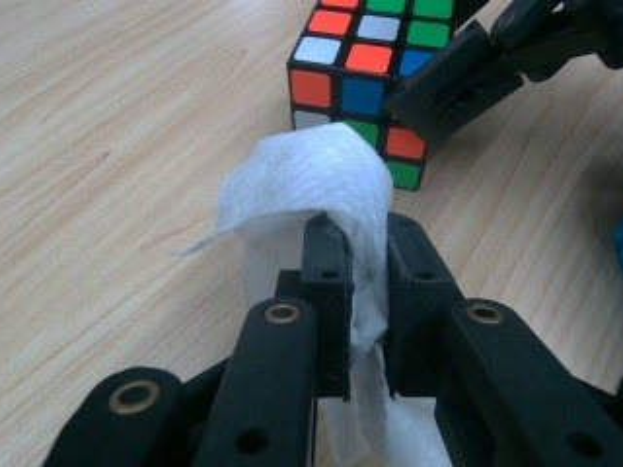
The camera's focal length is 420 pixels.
Range to the spot at (464, 41)? Answer: Somewhere near 120 millimeters.
Range to the white wet wipe at (316, 183)? Answer: Somewhere near 89 millimeters.
Range to the spot at (182, 347)? Answer: Somewhere near 154 millimeters.
Range to the spot at (267, 28)? Answer: Somewhere near 256 millimeters.
Range to the spot at (104, 230)? Answer: Somewhere near 183 millimeters.
Range to the spot at (18, 339)? Answer: Somewhere near 159 millimeters.
